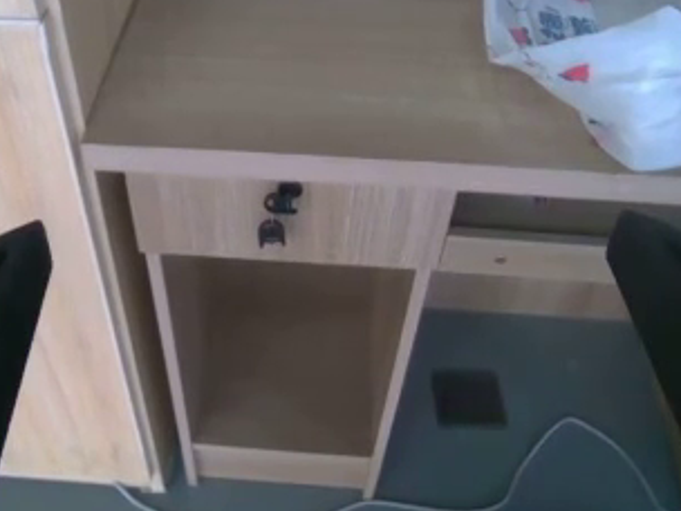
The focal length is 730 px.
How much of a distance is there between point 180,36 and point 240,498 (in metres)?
0.695

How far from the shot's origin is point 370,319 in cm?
115.7

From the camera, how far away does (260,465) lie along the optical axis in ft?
3.488

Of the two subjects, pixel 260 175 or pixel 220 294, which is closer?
pixel 260 175

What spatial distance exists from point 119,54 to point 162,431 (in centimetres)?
53.3

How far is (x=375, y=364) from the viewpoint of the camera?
1.078 m

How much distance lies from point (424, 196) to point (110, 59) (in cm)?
31.6

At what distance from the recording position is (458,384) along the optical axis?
1.254 m

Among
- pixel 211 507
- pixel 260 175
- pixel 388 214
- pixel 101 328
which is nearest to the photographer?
pixel 260 175

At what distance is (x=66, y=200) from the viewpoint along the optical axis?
636 millimetres

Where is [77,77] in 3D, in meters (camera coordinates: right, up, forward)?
(-0.214, 0.144, 0.580)

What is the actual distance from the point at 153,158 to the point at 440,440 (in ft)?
2.495

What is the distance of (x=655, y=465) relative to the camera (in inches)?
47.41

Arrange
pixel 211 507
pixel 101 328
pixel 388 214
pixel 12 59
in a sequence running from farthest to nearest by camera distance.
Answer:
1. pixel 211 507
2. pixel 101 328
3. pixel 388 214
4. pixel 12 59

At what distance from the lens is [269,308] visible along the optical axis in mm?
1177

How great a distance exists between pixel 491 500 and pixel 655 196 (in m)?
0.649

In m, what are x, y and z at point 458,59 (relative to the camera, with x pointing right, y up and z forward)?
(0.109, 0.185, 0.722)

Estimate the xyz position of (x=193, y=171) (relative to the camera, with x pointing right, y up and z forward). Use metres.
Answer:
(-0.125, 0.070, 0.614)

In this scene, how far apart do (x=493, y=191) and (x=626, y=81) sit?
129 millimetres

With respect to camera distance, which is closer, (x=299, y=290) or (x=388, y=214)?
(x=388, y=214)

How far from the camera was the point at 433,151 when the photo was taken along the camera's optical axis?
63.2 cm

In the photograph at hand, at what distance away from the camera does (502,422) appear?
1.221 meters

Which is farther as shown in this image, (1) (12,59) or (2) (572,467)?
(2) (572,467)
